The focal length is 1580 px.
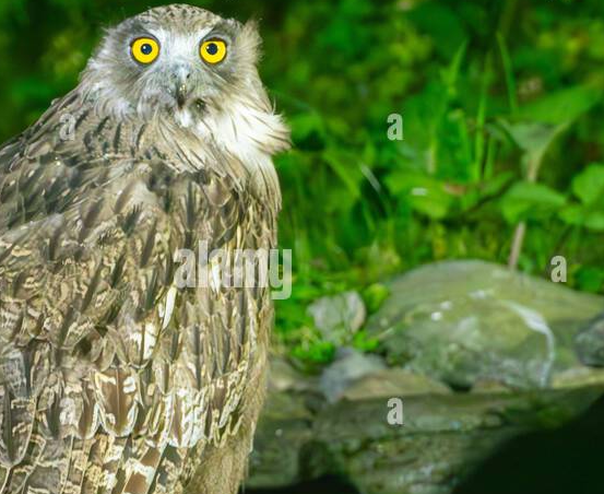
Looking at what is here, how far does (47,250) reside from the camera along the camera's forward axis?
361 cm

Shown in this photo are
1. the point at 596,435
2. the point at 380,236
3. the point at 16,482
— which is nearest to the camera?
the point at 16,482

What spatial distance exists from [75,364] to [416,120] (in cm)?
382

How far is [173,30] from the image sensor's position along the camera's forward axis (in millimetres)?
3715

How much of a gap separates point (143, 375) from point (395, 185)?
3.30 meters

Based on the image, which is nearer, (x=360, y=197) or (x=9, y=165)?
(x=9, y=165)

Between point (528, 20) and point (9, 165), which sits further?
point (528, 20)

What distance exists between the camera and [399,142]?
23.2 ft

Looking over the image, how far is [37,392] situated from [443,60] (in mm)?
4745

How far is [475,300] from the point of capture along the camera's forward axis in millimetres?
6197

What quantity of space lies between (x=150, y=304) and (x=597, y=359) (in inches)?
109

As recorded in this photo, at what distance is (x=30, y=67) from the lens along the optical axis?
7.37 meters

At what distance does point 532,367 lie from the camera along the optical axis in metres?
6.01

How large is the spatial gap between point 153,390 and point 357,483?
5.72 feet

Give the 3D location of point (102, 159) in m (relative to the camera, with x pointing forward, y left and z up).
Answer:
(3.78, 0.48, 0.21)

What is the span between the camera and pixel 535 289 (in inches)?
250

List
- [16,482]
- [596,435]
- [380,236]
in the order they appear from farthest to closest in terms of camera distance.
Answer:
[380,236] > [596,435] > [16,482]

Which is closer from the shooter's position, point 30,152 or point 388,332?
point 30,152

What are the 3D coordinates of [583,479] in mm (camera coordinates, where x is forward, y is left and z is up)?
(5179, -918, -757)

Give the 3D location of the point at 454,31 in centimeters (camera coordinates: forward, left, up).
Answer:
(782, -74, 105)

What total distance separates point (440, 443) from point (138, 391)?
192 cm

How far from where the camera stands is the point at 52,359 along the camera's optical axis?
3499 millimetres

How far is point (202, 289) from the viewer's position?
3717 millimetres
